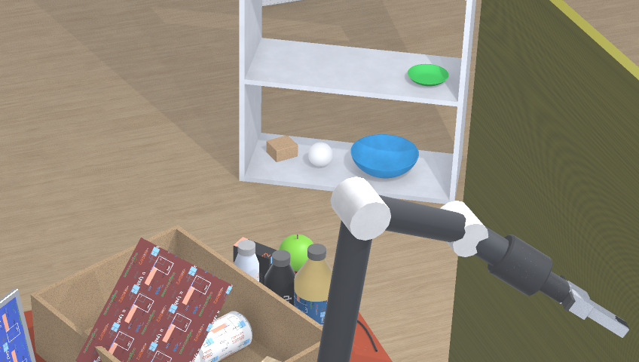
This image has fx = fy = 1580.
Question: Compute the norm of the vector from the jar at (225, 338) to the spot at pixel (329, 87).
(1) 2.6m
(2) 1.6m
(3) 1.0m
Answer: (2) 1.6m

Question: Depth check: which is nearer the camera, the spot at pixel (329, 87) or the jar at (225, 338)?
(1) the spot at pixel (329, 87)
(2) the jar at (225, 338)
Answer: (2) the jar at (225, 338)

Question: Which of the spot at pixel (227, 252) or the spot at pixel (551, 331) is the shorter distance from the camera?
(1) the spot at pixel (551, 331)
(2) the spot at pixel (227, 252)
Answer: (1) the spot at pixel (551, 331)

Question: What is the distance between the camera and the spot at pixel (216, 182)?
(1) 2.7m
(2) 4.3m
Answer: (2) 4.3m

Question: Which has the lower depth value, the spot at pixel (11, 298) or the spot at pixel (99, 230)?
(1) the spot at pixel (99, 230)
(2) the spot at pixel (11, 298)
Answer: (2) the spot at pixel (11, 298)

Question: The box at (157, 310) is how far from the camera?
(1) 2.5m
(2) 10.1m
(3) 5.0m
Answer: (1) 2.5m

